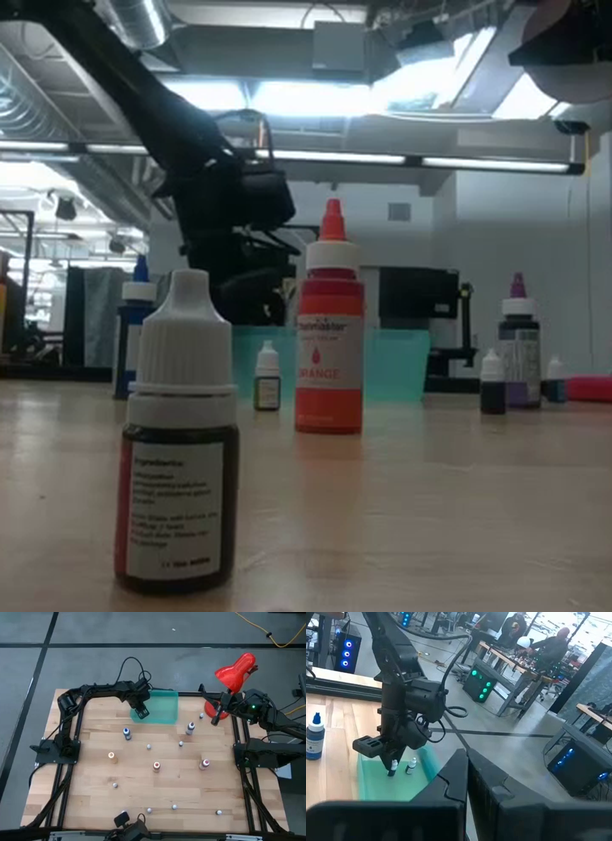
From the lens, the tiny bottle at pixel <393, 766> is about 48 cm away.
Measured from the camera, the spot at pixel <364, 668> is 297 cm away.
Along the camera's viewing axis, the spot at pixel <340, 716> is 58 cm out.
Measured in 3D, the distance from the spot at pixel <565, 636> to the tiny bottle at pixel <393, 766> is 400 cm.
The depth of the spot at pixel <592, 720> is 295 cm.
The vector from the spot at pixel <340, 716> to the spot at pixel <497, 751> has a length of 232 cm.
Seen from the camera, the spot at pixel <537, 771> lies at a depth of 273 cm.
The estimated depth of the spot at pixel <565, 636> from the camera is 359 cm.
